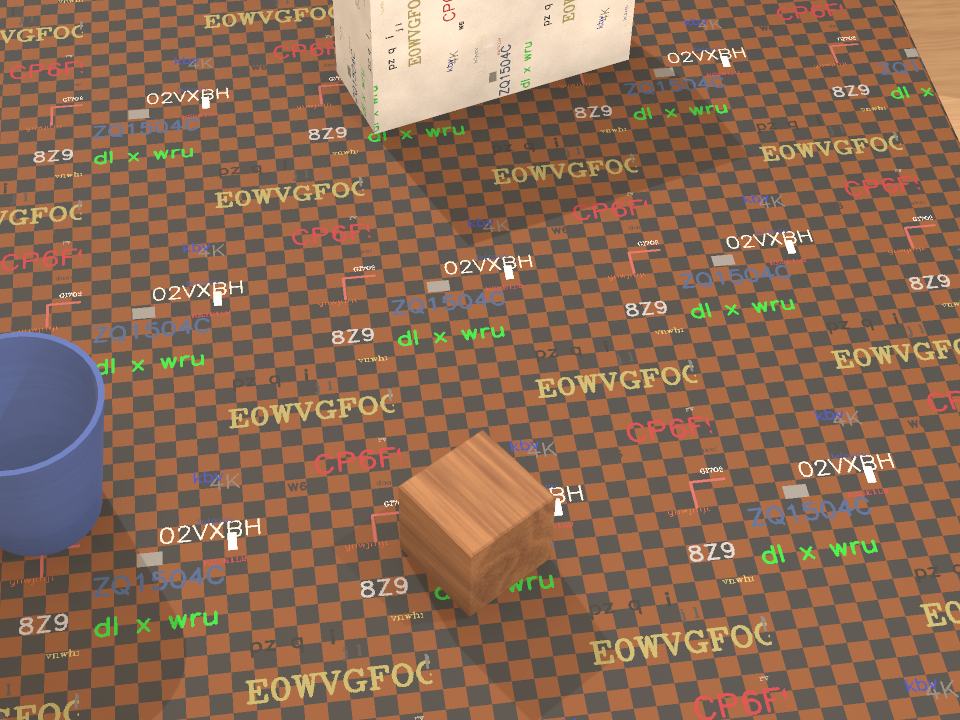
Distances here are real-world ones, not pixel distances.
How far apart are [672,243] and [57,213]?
0.355m

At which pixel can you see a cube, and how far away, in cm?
(476, 522), 82.4 cm

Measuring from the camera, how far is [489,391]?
943mm

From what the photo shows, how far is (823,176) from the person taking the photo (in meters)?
1.054

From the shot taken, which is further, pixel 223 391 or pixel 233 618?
pixel 223 391

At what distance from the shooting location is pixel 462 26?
1037mm

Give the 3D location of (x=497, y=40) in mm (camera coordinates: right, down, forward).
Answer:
(10, -191, 1058)

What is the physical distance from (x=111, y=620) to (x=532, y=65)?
43.9 cm

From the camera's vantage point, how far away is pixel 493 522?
82.4 centimetres

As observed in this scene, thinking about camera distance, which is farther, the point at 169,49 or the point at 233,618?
the point at 169,49

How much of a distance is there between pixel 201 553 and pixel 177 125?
31.3 centimetres

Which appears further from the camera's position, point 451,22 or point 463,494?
point 451,22

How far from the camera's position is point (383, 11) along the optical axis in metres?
1.003

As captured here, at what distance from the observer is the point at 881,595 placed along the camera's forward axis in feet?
2.838

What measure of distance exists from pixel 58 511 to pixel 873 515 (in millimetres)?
403

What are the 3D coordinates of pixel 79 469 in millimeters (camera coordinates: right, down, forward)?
(-187, 51, 827)

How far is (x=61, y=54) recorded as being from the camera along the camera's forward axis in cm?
111.3

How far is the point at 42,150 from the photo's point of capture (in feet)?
3.467
